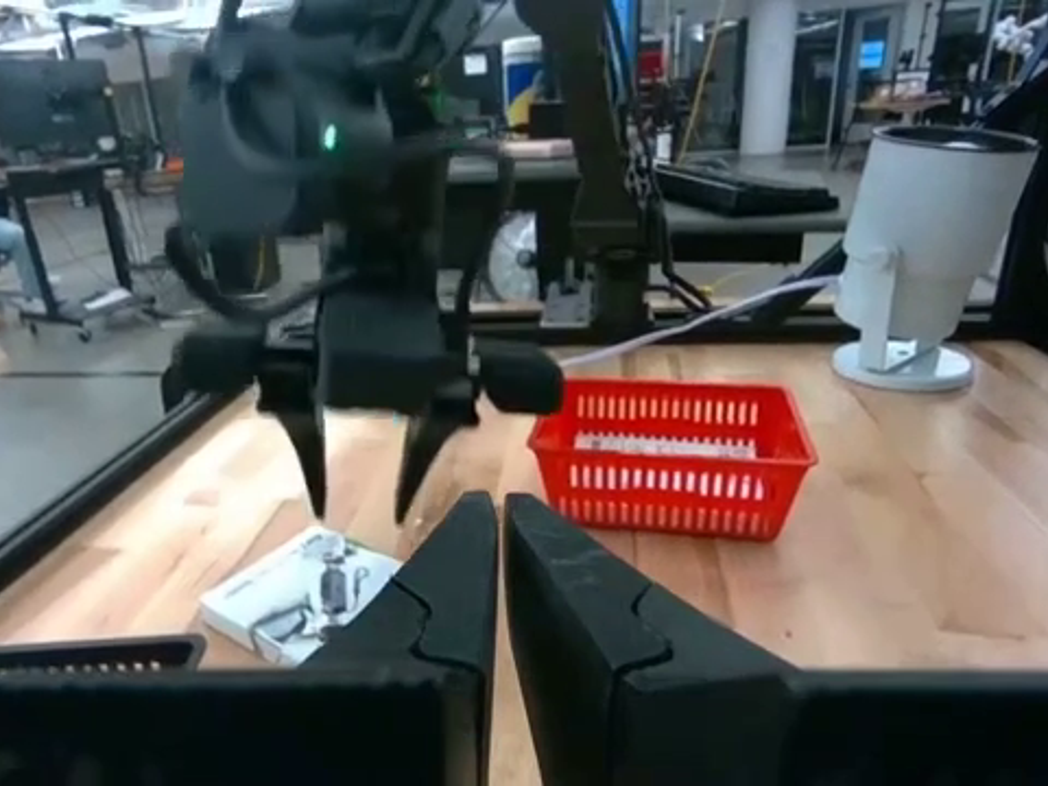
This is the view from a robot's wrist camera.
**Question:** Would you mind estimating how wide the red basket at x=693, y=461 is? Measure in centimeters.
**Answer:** 15.1 centimeters

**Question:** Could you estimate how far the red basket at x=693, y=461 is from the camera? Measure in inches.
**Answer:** That's 15.7 inches.

